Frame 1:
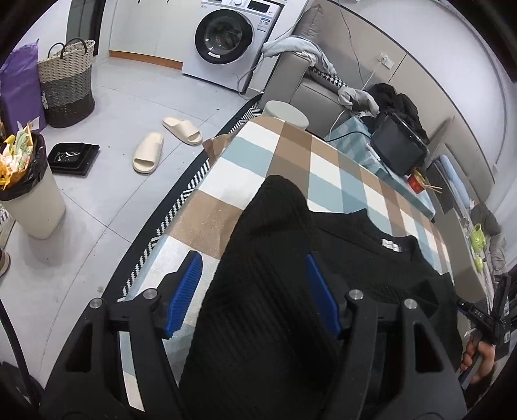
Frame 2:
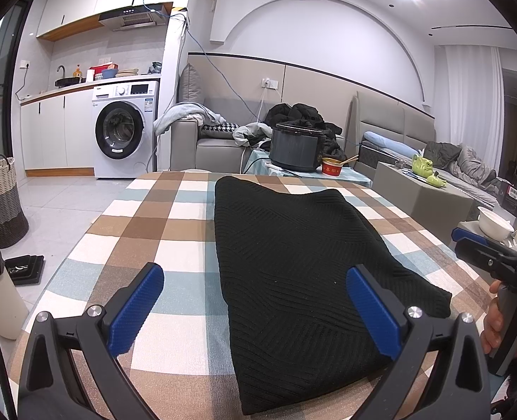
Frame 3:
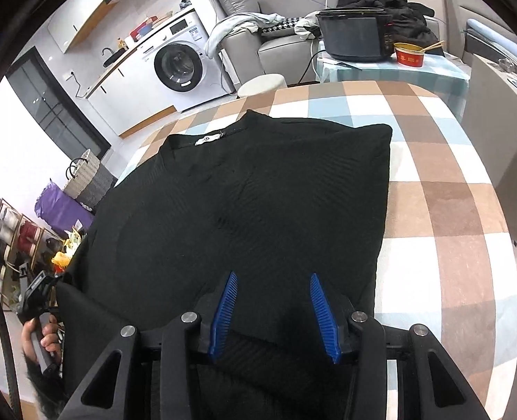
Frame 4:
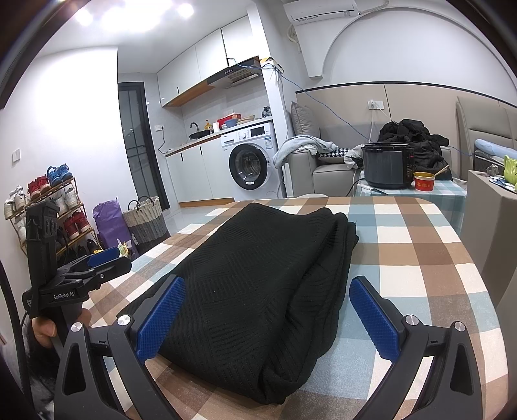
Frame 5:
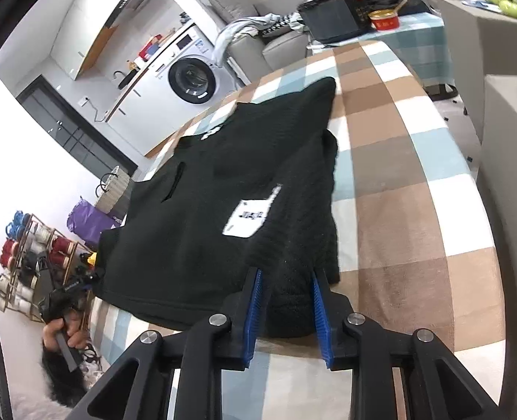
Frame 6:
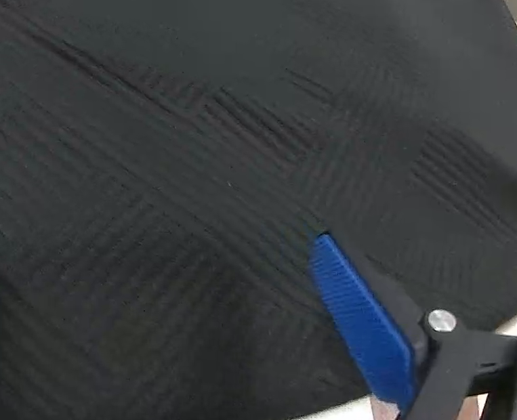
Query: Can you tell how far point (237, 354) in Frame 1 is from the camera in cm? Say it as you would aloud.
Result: twelve centimetres
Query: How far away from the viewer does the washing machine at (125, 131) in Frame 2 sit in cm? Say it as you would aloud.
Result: one hundred sixty-nine centimetres
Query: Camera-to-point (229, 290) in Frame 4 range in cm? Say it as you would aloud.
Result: twenty-three centimetres
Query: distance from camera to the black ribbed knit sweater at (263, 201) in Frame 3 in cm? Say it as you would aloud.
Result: twenty-three centimetres
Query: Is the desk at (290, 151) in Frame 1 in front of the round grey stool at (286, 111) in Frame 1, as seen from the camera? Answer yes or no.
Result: yes
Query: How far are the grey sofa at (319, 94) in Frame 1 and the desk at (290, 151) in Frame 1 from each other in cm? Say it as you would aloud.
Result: one hundred nineteen centimetres
